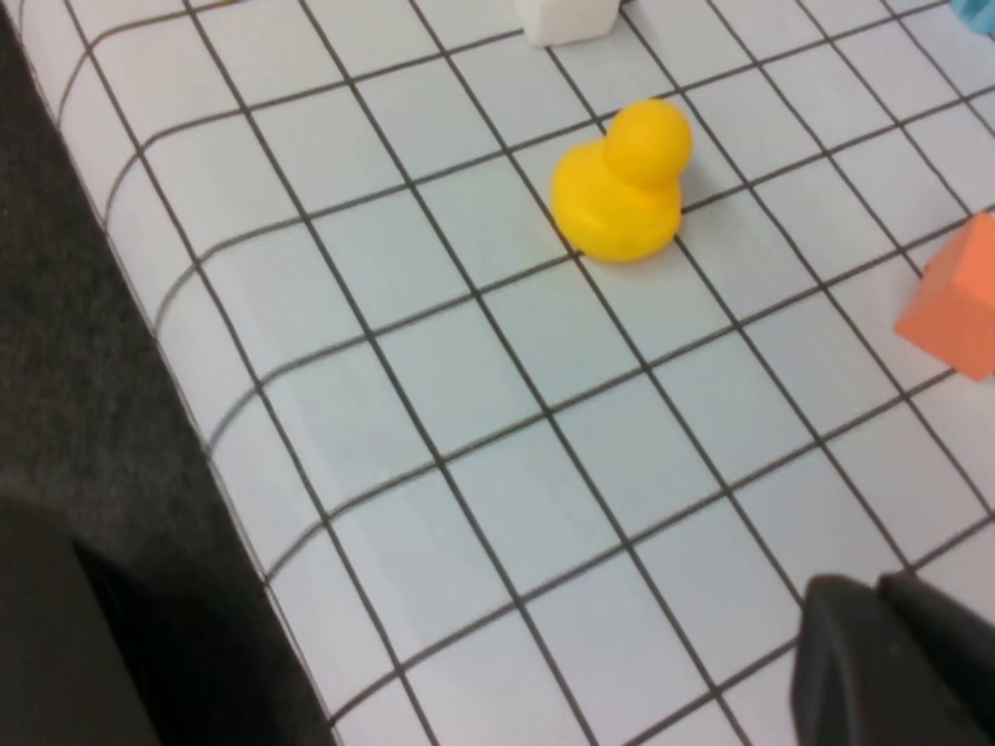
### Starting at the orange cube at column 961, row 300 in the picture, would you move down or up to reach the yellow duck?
Up.

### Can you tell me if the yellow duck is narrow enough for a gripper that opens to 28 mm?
No.

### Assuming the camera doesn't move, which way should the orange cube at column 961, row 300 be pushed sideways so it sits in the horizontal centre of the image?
Left.

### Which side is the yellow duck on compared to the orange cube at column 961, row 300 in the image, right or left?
Left.

